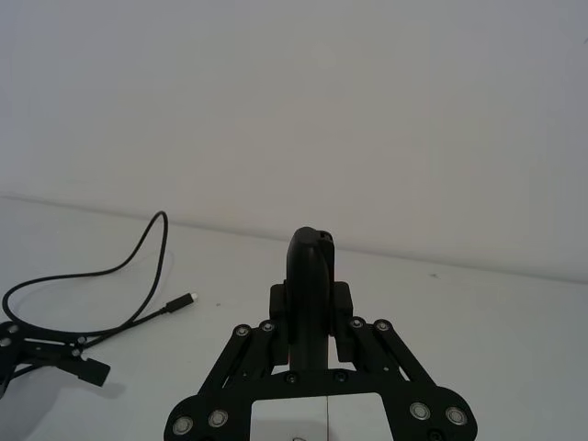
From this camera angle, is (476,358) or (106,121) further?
(106,121)

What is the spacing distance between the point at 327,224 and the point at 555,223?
29.7 cm

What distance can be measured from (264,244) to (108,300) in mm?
212

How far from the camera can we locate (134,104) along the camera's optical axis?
534 millimetres

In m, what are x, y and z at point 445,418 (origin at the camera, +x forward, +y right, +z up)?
(0.098, 0.042, -0.054)

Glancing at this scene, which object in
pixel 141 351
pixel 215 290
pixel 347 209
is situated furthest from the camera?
pixel 347 209

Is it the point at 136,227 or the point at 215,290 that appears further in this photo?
the point at 136,227

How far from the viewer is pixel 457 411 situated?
10.0 centimetres

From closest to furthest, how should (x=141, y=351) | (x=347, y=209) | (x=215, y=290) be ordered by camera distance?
1. (x=141, y=351)
2. (x=215, y=290)
3. (x=347, y=209)

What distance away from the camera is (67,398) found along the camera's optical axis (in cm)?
30.2

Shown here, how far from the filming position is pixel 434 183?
1.559 ft

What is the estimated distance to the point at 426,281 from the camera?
1.525ft

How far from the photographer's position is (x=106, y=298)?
0.417 metres

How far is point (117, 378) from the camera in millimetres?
320

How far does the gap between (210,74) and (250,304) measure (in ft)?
1.004

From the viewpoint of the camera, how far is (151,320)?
15.15 inches

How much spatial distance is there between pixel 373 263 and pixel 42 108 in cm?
57.7

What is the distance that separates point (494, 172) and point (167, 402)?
17.44 inches

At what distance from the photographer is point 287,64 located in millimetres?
451

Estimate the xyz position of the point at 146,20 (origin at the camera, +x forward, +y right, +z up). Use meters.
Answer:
(0.473, -0.193, 0.265)

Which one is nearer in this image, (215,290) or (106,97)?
(215,290)

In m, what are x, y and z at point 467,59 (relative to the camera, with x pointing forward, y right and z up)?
(0.401, 0.195, 0.181)

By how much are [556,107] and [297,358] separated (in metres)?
0.428
